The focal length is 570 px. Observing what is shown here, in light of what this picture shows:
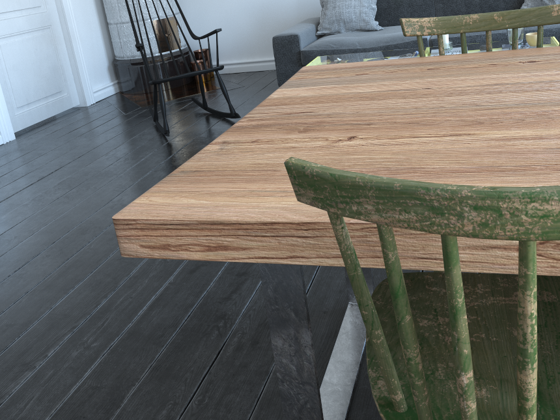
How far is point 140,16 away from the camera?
201 inches

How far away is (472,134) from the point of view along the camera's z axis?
0.93 m

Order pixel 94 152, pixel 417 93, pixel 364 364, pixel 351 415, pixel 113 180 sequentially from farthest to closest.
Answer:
pixel 94 152
pixel 113 180
pixel 364 364
pixel 351 415
pixel 417 93

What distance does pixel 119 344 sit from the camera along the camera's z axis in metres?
1.79

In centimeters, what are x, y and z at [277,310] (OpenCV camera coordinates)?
(-1, 19, 112)

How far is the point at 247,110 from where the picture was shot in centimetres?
422

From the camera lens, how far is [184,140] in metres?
3.72

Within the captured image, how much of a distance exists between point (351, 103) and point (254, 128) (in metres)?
0.23

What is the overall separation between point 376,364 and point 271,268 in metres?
0.28

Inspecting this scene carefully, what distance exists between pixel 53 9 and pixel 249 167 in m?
4.64

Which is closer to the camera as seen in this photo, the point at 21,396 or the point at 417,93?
the point at 417,93

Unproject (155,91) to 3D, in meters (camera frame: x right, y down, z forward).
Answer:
(-0.89, -0.84, 4.03)

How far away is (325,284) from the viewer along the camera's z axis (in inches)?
76.0

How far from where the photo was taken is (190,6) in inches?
220

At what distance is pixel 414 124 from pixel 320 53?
3333 millimetres

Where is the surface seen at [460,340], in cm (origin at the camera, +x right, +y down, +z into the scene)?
(18, 13, 61)

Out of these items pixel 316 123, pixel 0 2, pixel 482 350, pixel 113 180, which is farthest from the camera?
pixel 0 2

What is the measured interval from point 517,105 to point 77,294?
1636 millimetres

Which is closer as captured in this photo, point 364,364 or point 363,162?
point 363,162

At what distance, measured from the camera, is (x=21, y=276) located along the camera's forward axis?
89.7 inches

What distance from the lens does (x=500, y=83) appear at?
120 cm

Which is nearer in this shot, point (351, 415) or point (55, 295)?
point (351, 415)

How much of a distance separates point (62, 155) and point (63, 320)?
6.92 feet
